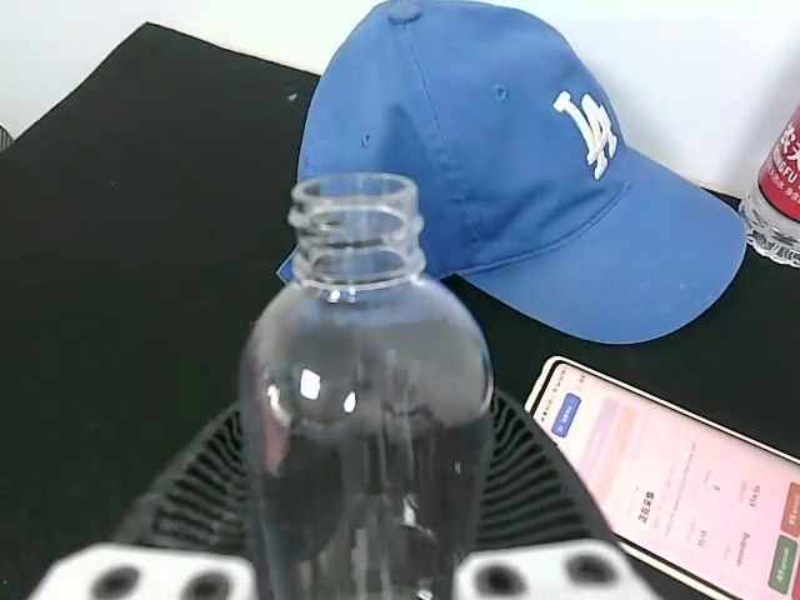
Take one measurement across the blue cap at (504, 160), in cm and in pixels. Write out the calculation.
True span: about 22.0 cm
Edges: (341, 46), (710, 304)
Span in the image = sqrt((710 - 341)^2 + (304 - 46)^2) = 450 px
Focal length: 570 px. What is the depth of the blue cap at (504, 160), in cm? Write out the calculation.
Distance from the camera = focal length * true span / span in the image = 570 * 22.0 / 450 = 27.9 cm
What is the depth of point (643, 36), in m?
0.323
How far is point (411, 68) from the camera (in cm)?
25.2
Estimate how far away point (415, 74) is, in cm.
25.1
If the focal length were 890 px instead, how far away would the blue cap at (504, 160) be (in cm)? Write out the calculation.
Distance from the camera = focal length * true span / span in the image = 890 * 22.0 / 450 = 43.5 cm
